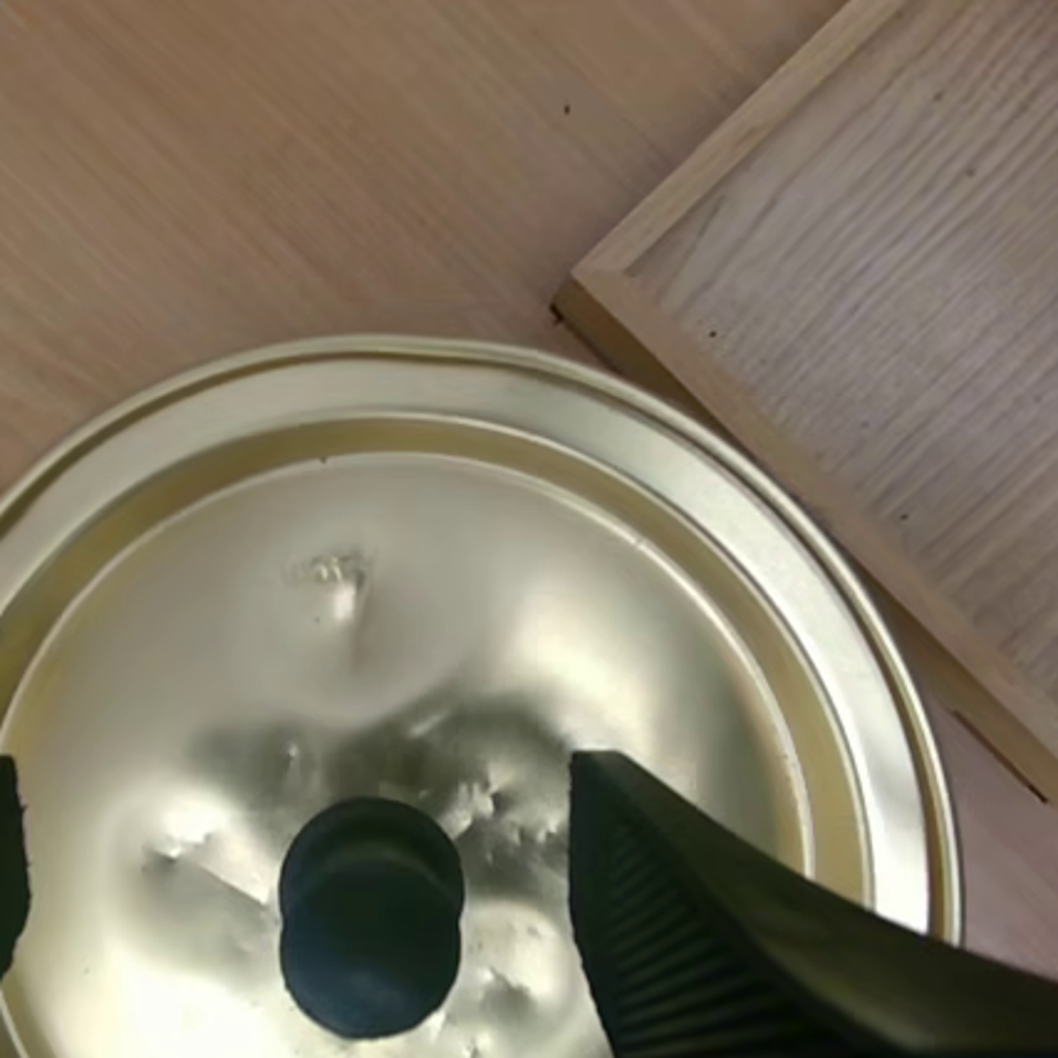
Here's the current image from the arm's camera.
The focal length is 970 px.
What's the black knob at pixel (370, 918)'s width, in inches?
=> approximately 1 in
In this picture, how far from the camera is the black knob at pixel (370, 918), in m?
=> approximately 0.12 m
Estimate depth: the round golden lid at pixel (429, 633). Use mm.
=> approximately 152 mm
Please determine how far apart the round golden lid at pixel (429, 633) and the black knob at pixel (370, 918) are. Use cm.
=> approximately 5 cm
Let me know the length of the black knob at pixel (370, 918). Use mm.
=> approximately 34 mm
